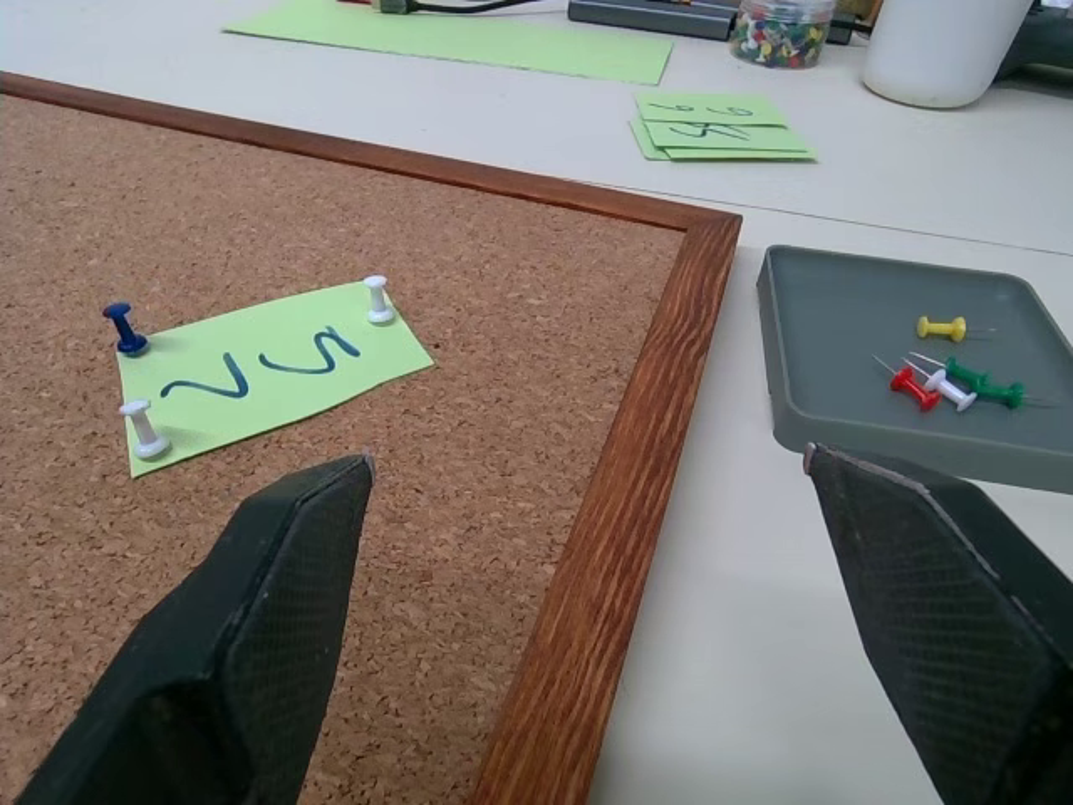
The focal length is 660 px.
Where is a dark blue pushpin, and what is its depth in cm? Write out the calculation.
Position in the image: (124, 327)
Edges: (112, 302), (137, 354)
Size in the image = √((137 - 112)² + (354 - 302)²) = 58 px
Actual size ≈ 1.5 cm
Depth = focal length · actual size / size in the image = 660 · 1.5 / 58 = 17.1 cm
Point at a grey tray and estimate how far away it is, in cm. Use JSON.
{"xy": [839, 337], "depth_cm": 20.7}
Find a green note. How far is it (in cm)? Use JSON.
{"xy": [267, 371], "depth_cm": 17.9}
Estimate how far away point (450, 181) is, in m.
0.265
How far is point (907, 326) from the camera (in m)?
0.215
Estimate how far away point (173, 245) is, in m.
0.223
